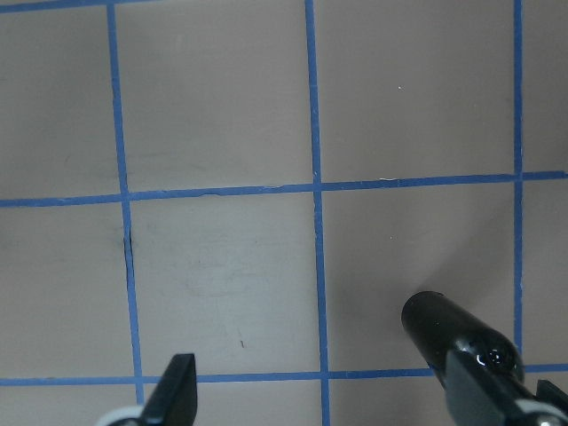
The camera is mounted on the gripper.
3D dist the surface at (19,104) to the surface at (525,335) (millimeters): 690
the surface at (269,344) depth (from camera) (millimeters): 519
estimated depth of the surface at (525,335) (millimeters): 504
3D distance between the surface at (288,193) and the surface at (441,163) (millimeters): 187
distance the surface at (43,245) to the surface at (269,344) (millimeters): 315
